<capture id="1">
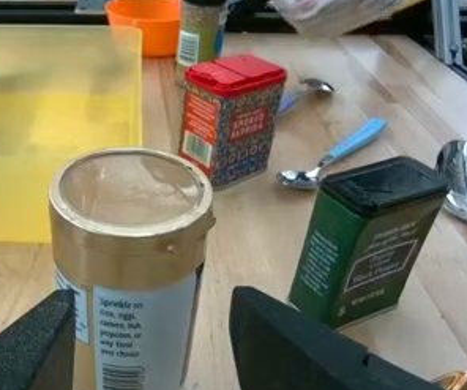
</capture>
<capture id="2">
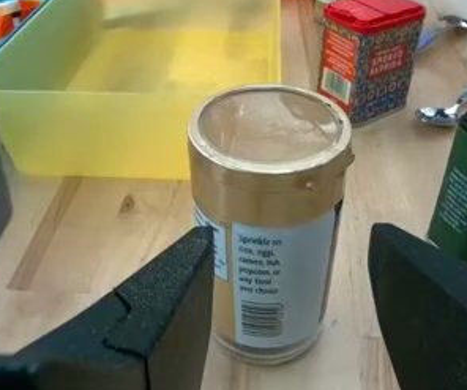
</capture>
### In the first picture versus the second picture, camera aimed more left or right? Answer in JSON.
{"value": "right"}

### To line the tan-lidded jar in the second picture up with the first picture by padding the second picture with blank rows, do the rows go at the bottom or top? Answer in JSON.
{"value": "top"}

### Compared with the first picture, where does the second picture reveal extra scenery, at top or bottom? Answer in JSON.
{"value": "bottom"}

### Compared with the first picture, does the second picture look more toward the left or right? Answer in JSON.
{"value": "left"}

